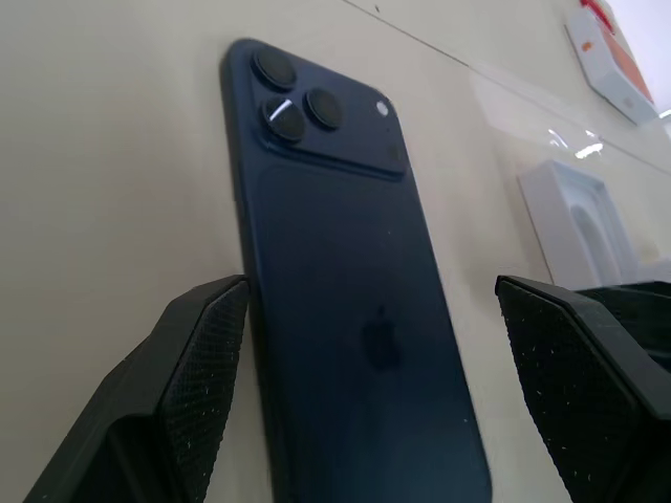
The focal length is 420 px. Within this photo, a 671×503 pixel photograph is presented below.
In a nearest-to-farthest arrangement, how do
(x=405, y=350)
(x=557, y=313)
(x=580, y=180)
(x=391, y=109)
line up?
(x=557, y=313)
(x=405, y=350)
(x=391, y=109)
(x=580, y=180)

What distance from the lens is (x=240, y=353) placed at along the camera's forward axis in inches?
4.09

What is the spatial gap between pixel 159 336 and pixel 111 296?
0.104 feet

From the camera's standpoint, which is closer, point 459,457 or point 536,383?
point 536,383

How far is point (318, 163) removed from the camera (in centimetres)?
13.4

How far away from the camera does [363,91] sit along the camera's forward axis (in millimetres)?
167

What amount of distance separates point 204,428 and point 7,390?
40mm

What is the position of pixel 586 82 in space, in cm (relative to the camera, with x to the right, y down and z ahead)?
(28.4, -19.4, 45.7)

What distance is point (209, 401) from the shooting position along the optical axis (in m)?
0.07

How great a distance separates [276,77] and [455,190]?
10.8cm

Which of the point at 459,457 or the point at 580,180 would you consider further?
the point at 580,180

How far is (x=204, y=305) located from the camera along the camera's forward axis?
0.08 m

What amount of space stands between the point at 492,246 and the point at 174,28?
6.54 inches

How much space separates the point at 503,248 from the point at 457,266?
1.93 inches

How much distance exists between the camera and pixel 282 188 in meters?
0.12

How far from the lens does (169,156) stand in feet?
0.37

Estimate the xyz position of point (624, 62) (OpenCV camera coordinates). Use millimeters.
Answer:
(354, -235, 495)

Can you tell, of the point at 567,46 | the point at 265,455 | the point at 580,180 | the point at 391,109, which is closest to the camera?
the point at 265,455

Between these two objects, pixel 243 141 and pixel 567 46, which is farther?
pixel 567 46

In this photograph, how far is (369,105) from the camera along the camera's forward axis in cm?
16.6

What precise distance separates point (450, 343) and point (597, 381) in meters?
0.09

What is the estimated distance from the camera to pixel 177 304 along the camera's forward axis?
7.8 centimetres

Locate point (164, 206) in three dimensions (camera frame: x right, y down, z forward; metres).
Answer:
(-0.044, -0.012, 0.107)
